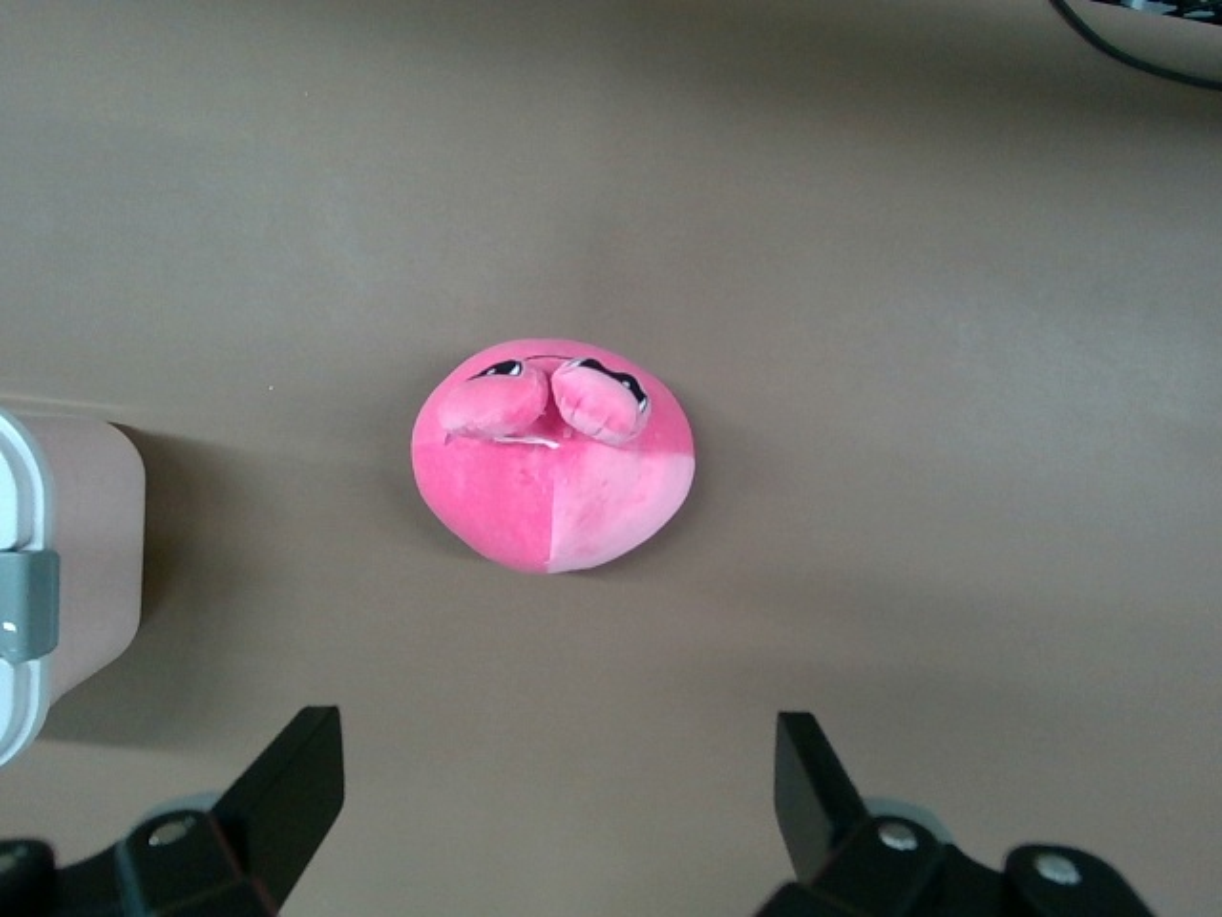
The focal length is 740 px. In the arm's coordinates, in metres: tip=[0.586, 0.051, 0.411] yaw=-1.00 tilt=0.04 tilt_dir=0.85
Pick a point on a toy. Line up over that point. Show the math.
Toy: at (554, 459)
Spot straight below the gripper: (599, 524)
Error right in the picture ≈ -0.025 m
Error up in the picture ≈ 0.041 m
Picture right, in the arm's axes = (cos(yaw), sin(yaw)) = (cos(-1.00), sin(-1.00)) = (0.540, -0.841)
Picture up, in the arm's axes = (-sin(yaw), cos(yaw)) = (0.841, 0.540)
Move = error right × picture right + error up × picture up = -0.025 × (0.540, -0.841) + 0.041 × (0.841, 0.540) = (0.021, 0.043) m
Goal = tip + move = (0.586, 0.051) + (0.021, 0.043) = (0.607, 0.094) m
Distance to move = √(0.021² + 0.043²) = 0.048 m
Lined up already (within 0.02 m)? 0.048 ≥ 0.02, so no
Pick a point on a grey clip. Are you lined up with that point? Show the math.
Grey clip: at (27, 572)
Spot straight below the gripper: (599, 524)
Error right in the picture ≈ -0.317 m
Error up in the picture ≈ -0.016 m
Picture right, in the arm's axes = (cos(yaw), sin(yaw)) = (cos(-1.00), sin(-1.00)) = (0.540, -0.841)
Picture up, in the arm's axes = (-sin(yaw), cos(yaw)) = (0.841, 0.540)
Move = error right × picture right + error up × picture up = -0.317 × (0.540, -0.841) + (-0.016) × (0.841, 0.540) = (-0.185, 0.258) m
Goal = tip + move = (0.586, 0.051) + (-0.185, 0.258) = (0.401, 0.309) m
Distance to move = √((-0.185)² + 0.258²) = 0.317 m
Lined up (within 0.02 m)? 0.317 ≥ 0.02, so no
